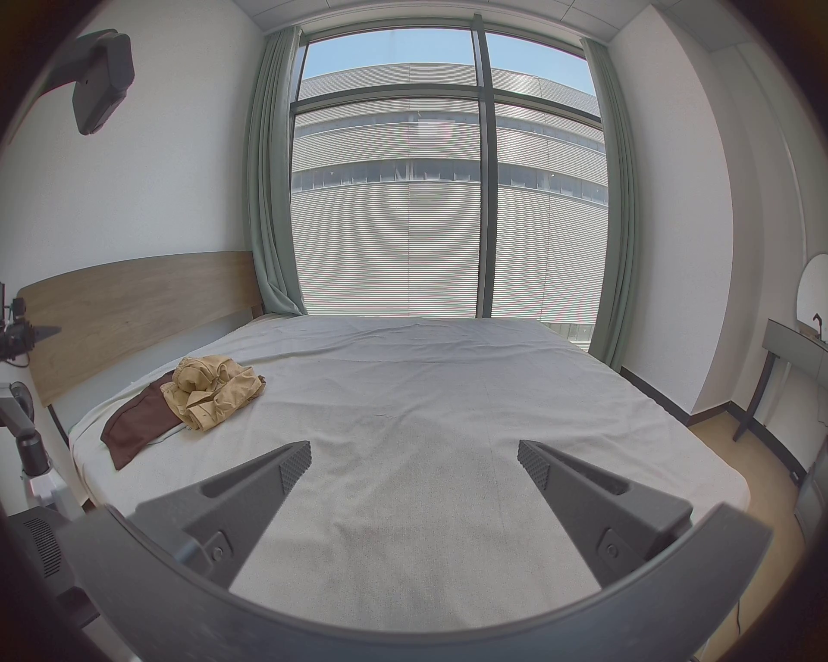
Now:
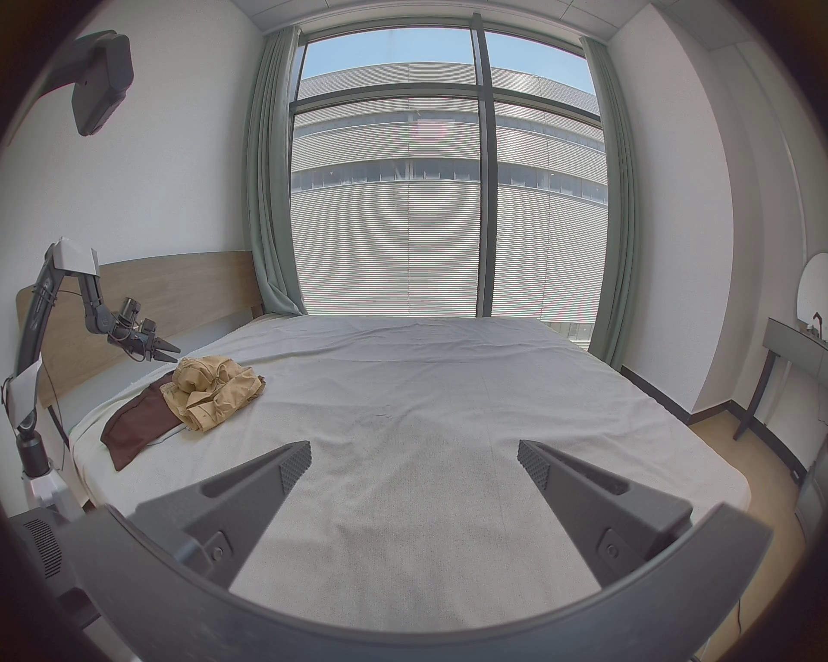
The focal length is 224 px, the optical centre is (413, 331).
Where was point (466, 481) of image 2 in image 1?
[466, 481]
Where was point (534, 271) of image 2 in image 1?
[534, 272]
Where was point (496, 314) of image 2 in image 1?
[496, 315]
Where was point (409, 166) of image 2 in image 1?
[410, 166]
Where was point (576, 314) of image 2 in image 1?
[576, 315]
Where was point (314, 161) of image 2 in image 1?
[315, 161]
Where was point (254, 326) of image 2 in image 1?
[254, 326]
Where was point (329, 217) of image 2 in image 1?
[330, 218]
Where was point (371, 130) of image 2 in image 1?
[372, 131]
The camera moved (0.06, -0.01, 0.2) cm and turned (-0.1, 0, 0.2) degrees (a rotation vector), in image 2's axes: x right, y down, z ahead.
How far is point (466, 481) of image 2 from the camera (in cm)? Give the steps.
Same point in image 1: (466, 481)
Lens distortion: too large to triangulate
Depth ≈ 34.0 cm
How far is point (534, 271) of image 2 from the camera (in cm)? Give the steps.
Same point in image 1: (534, 272)
Lens distortion: too large to triangulate
Depth ≈ 136.5 cm
